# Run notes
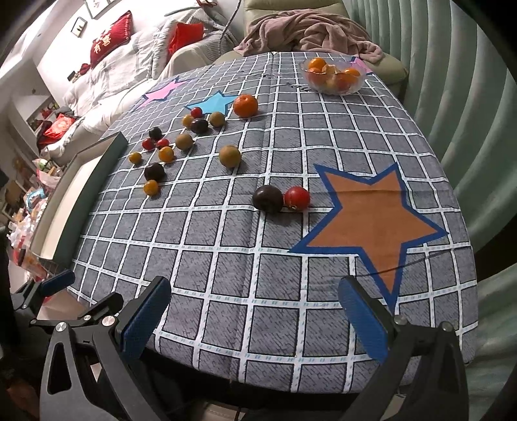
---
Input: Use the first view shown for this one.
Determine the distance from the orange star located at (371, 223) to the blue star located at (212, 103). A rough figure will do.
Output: 0.35 meters
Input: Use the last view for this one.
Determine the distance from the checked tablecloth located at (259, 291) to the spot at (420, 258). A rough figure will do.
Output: 0.15 meters
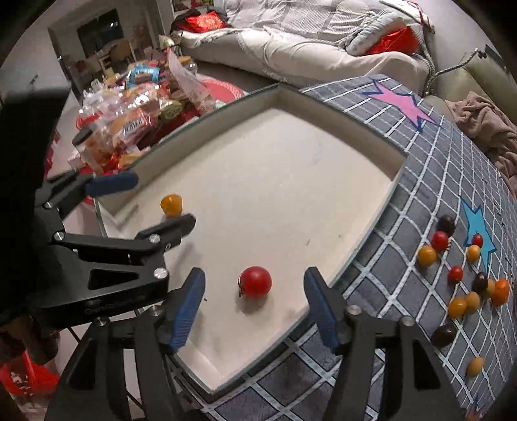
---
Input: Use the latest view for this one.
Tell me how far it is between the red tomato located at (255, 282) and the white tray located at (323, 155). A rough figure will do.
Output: 0.16 meters
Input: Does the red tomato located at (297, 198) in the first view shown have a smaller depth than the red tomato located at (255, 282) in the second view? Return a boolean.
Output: false
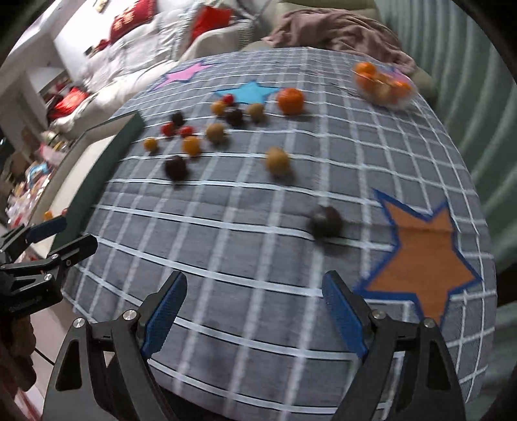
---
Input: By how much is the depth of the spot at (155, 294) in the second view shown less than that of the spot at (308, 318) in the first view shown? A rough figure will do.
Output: 0.04 meters
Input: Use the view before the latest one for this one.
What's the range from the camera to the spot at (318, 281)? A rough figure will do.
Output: 0.10 meters
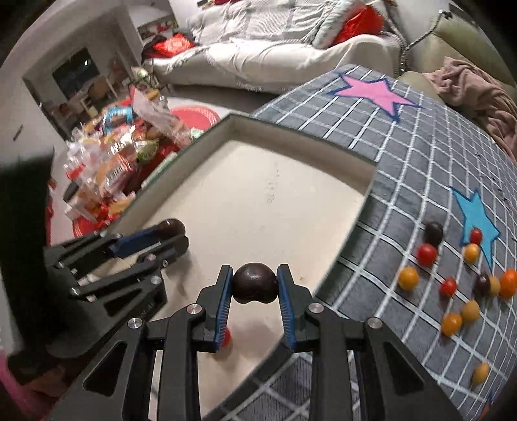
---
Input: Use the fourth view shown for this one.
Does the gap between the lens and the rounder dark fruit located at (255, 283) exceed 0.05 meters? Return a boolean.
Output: true
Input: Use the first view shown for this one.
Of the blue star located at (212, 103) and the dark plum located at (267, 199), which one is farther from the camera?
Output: the blue star
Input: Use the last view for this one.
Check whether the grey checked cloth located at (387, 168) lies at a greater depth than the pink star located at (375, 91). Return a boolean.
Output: false
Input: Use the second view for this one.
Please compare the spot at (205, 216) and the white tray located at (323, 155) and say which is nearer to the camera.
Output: the spot at (205, 216)
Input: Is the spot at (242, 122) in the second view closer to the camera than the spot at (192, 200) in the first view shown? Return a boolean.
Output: false
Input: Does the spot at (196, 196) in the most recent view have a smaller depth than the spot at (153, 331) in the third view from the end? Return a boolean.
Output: false
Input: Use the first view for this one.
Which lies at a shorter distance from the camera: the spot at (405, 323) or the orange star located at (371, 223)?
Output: the spot at (405, 323)
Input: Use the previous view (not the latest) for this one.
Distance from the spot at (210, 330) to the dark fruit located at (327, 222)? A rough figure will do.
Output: 0.11 meters
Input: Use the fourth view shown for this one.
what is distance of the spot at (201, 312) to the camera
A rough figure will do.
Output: 0.07 meters
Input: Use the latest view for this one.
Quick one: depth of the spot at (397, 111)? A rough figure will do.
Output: 0.26 meters
